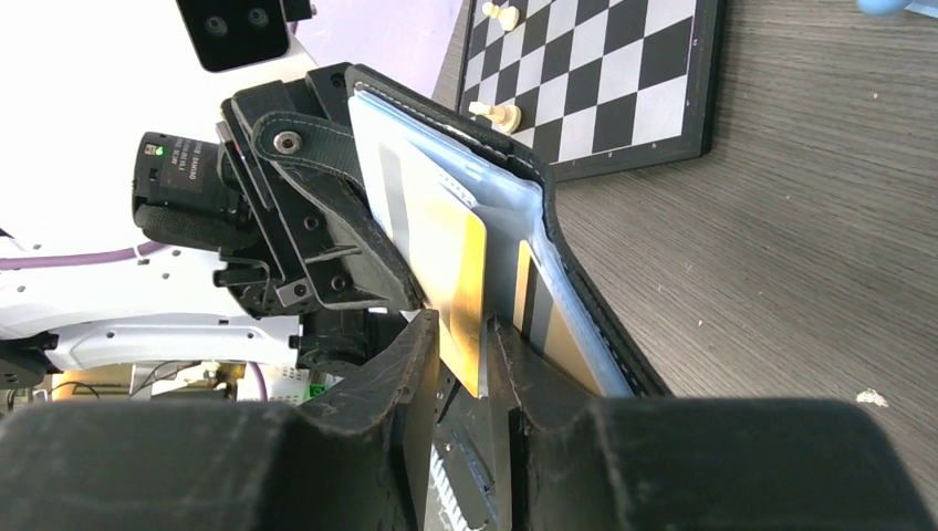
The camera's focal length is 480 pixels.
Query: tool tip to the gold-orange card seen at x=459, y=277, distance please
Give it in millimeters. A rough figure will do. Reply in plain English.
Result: Distance from the fingertips to the gold-orange card seen at x=459, y=277: 19 mm.
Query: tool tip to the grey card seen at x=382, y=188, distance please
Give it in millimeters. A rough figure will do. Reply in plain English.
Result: Distance from the fingertips to the grey card seen at x=382, y=188: 49 mm.
